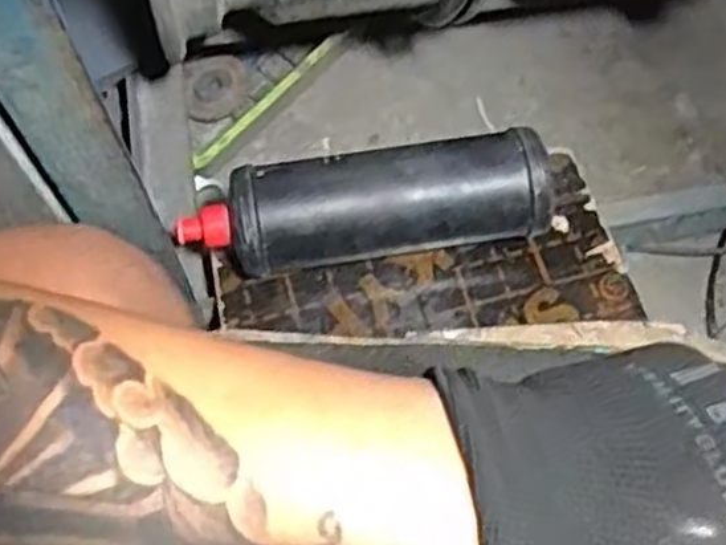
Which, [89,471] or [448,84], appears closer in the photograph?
[89,471]

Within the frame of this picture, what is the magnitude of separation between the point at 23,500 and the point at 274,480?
0.065 m

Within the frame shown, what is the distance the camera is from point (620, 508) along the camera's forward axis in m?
0.233

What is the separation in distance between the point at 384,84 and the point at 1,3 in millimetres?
634

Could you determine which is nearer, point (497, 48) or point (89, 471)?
point (89, 471)

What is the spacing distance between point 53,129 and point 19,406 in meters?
0.233

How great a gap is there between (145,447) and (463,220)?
430 millimetres

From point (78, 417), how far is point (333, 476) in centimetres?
6.8

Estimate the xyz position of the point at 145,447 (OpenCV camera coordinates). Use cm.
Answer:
(-5.7, 4.5, 23.1)

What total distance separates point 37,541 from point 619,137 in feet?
2.625

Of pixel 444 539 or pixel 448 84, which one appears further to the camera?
pixel 448 84

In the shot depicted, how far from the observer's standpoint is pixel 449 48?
3.106 ft

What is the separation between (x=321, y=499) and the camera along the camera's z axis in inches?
9.04

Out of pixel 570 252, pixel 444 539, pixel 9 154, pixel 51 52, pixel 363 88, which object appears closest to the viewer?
pixel 444 539

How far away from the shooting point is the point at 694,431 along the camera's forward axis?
0.247 meters

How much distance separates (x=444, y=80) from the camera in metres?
0.945

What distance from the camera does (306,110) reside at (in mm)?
921

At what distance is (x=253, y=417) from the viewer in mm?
239

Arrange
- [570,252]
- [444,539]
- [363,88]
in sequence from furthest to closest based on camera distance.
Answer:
[363,88] > [570,252] > [444,539]

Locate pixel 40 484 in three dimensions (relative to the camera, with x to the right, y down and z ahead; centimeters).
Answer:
(-8.3, 5.4, 22.9)

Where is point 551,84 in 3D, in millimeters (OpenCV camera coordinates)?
(205, -206, 934)

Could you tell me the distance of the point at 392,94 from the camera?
939 mm

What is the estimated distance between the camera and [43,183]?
0.473 meters
